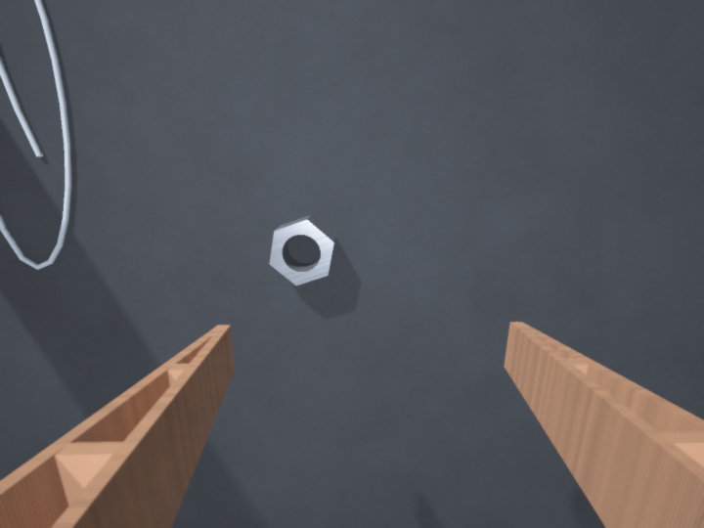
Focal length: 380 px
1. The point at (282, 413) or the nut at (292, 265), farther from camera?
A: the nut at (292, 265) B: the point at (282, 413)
B
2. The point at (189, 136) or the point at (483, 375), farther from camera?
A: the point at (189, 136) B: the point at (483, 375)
B
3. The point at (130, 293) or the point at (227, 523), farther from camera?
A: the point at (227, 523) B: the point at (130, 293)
A
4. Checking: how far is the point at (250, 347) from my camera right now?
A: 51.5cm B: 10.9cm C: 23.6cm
C
